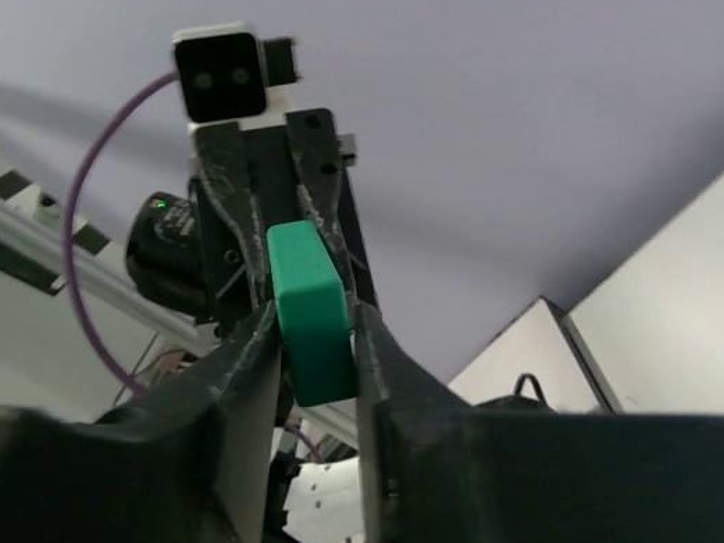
Question: How wide does the small light green notched block measure in inches?
Answer: Best guess: 0.7 inches.

Question: Along the viewing direction, how far away is the small light green notched block in inches?
Answer: Depth: 5.2 inches.

